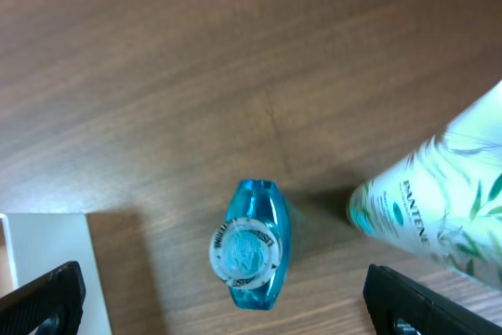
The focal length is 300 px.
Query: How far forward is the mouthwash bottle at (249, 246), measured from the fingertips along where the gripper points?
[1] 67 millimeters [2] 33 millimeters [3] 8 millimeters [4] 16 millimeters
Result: 2
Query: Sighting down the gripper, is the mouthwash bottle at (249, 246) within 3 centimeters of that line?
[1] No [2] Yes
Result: 2
